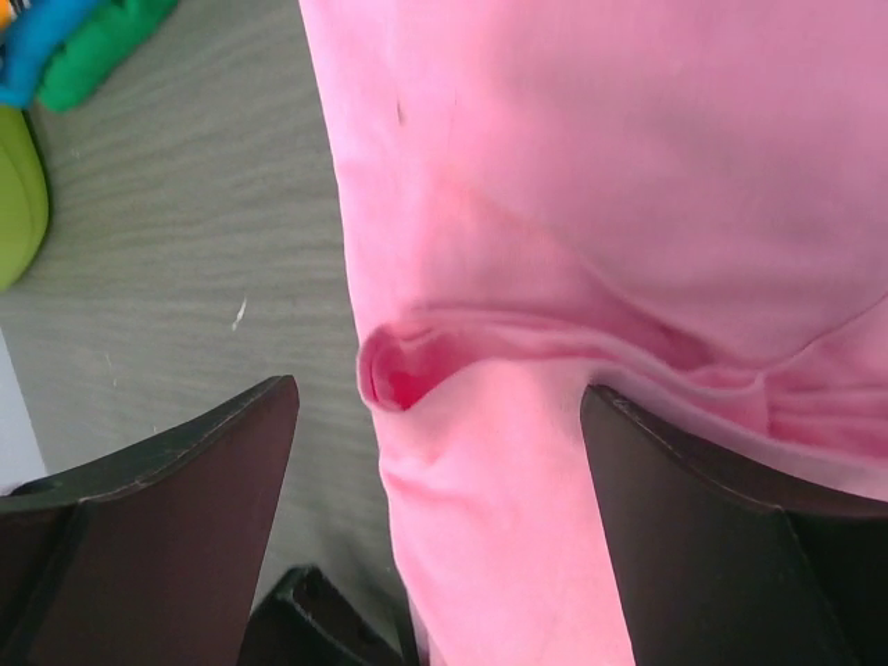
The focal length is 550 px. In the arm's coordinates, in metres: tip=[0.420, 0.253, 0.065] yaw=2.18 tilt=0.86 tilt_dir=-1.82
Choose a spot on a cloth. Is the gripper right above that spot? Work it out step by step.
Cloth: at (583, 182)
Going straight down, the gripper lands at: (485, 374)
Gap right in the picture ≈ 0.029 m
Gap up in the picture ≈ 0.058 m
Picture right, in the arm's axes = (cos(yaw), sin(yaw)) = (cos(2.18), sin(2.18)) = (-0.572, 0.820)
Picture up, in the arm's axes = (-sin(yaw), cos(yaw)) = (-0.820, -0.572)
Move = gap right × picture right + gap up × picture up = 0.029 × (-0.572, 0.820) + 0.058 × (-0.820, -0.572) = (-0.064, -0.009) m
Target = tip + move = (0.420, 0.253) + (-0.064, -0.009) = (0.356, 0.244) m
Distance to move = √((-0.064)² + (-0.009)²) = 0.065 m
Lined up (within 0.02 m)? 0.065 ≥ 0.02, so no
